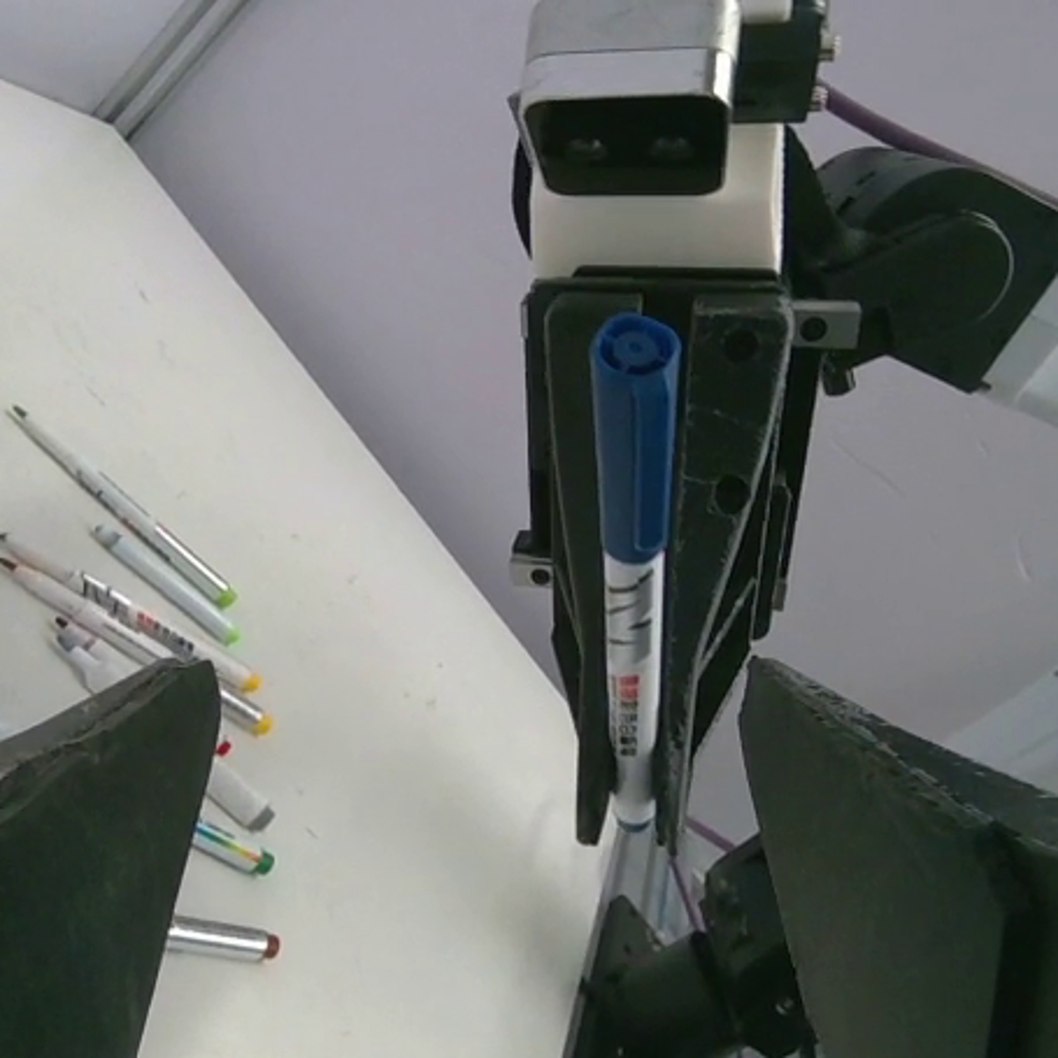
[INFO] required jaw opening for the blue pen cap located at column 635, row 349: 1.1 cm
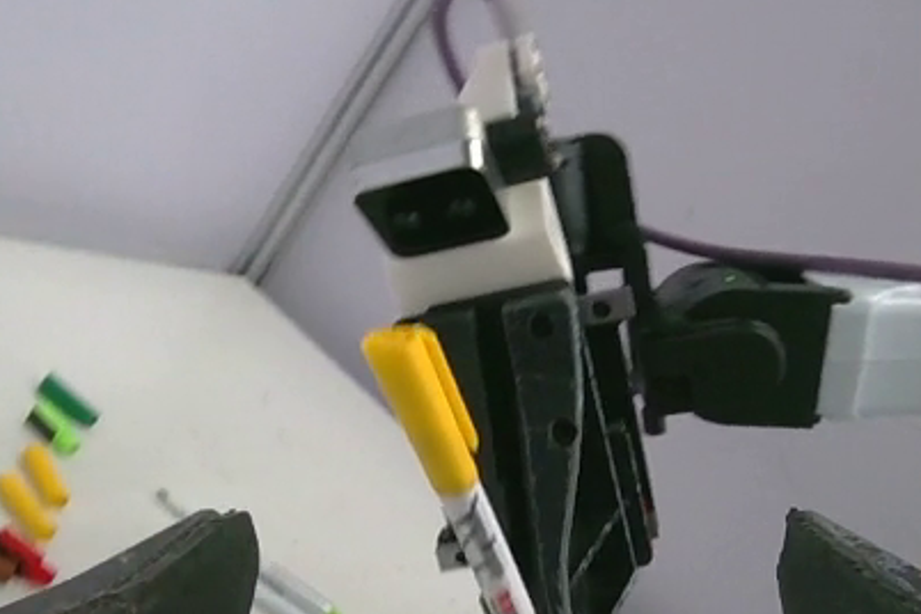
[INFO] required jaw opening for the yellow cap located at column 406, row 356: 1.4 cm
